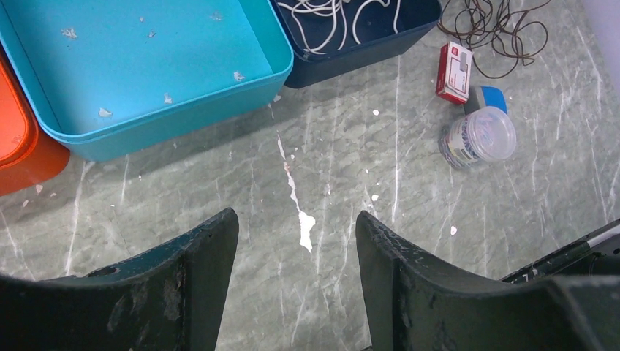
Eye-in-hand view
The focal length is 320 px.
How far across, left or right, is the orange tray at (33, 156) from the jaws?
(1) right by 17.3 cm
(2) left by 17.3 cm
(2)

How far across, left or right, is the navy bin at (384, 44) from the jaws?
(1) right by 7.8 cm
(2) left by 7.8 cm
(1)

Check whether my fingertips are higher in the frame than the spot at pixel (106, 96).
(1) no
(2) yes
(1)

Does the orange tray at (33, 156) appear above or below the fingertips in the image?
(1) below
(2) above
(2)

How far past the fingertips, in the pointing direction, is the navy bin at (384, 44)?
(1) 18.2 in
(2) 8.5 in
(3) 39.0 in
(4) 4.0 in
(2)

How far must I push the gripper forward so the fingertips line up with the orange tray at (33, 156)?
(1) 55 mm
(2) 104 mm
(1)

